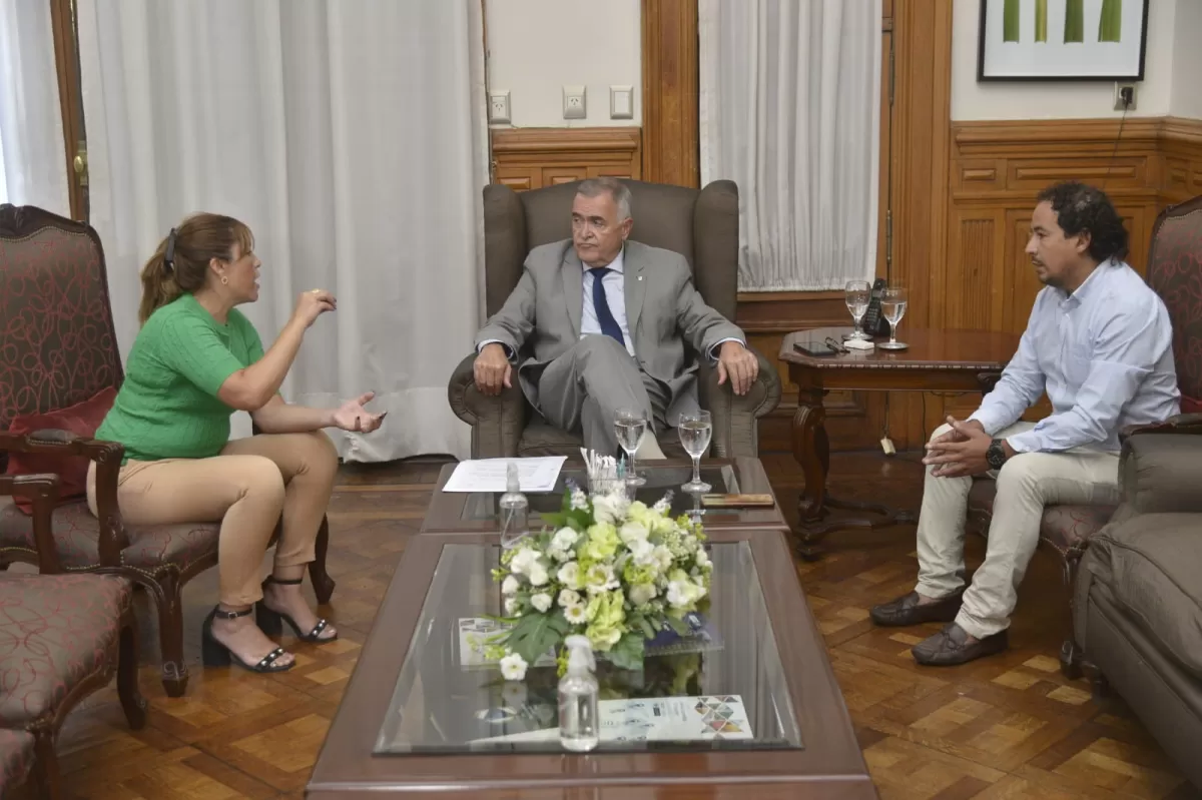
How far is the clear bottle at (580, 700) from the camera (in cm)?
173.8
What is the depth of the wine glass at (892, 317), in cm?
367.8
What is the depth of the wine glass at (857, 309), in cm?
376.2
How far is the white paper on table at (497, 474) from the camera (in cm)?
287.5
